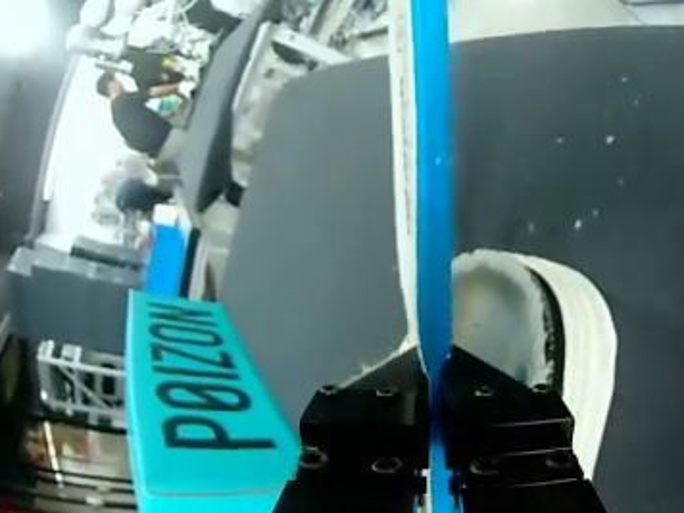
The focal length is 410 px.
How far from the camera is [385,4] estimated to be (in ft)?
5.745

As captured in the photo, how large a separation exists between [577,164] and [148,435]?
14.64 inches

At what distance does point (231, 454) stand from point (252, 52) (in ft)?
3.624

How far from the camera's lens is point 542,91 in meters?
0.186

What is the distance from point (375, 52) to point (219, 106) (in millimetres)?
1004

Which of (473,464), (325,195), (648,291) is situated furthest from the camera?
(325,195)

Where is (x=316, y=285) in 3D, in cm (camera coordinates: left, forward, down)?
(2.4, 37.2, 2.6)

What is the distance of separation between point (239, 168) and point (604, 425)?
4.047 feet

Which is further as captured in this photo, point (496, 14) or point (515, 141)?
point (496, 14)

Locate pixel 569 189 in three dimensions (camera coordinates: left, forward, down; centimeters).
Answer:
(-10.6, 16.6, -3.0)

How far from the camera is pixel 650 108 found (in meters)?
0.131

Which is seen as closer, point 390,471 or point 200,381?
point 390,471

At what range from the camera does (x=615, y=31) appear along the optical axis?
14.7cm

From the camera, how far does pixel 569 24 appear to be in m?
0.912

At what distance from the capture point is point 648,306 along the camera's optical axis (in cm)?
12.7

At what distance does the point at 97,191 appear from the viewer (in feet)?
13.020

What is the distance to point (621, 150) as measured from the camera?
144mm

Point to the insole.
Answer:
[423, 120]
